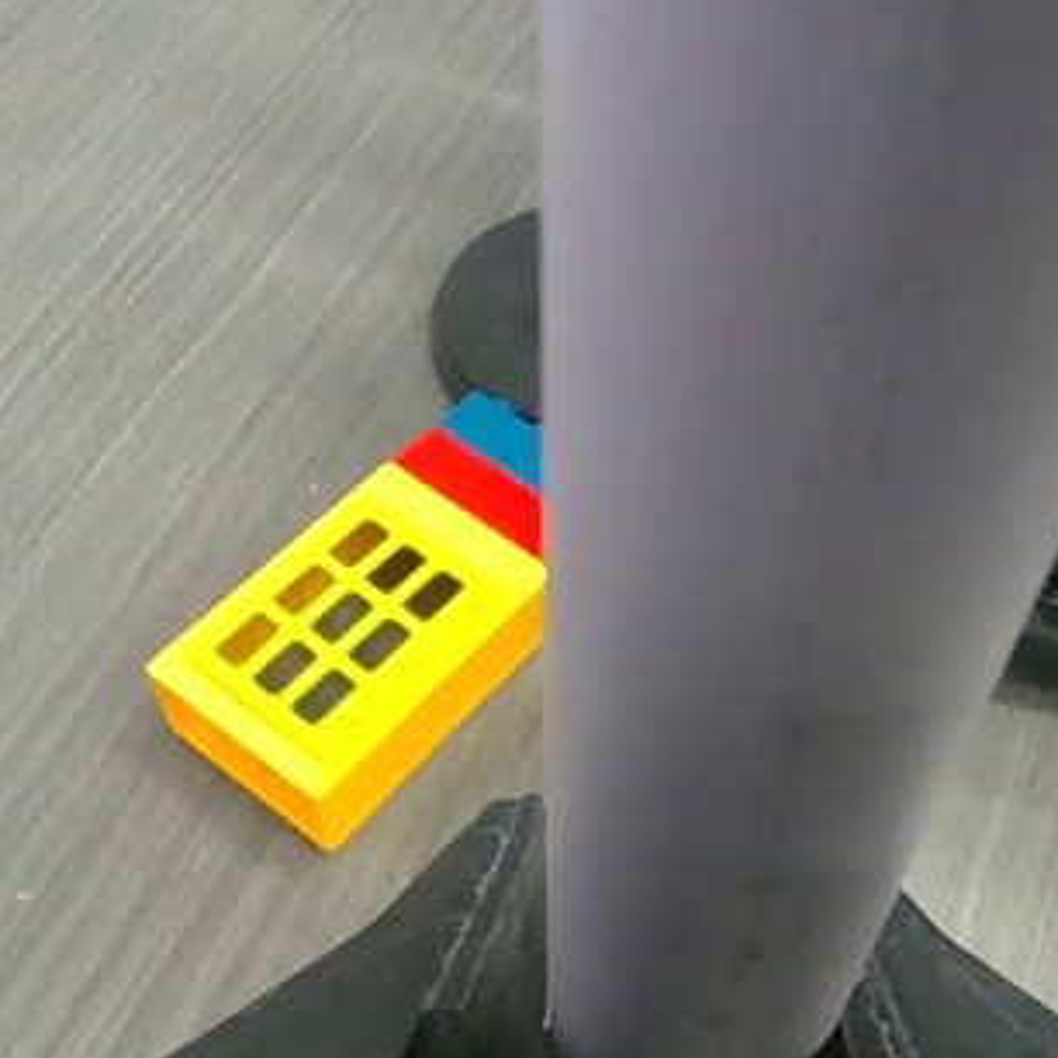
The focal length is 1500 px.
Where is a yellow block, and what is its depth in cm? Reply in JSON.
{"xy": [350, 651], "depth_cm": 41.1}
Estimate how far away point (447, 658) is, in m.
0.413
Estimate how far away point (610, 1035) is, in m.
0.096
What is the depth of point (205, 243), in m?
0.538
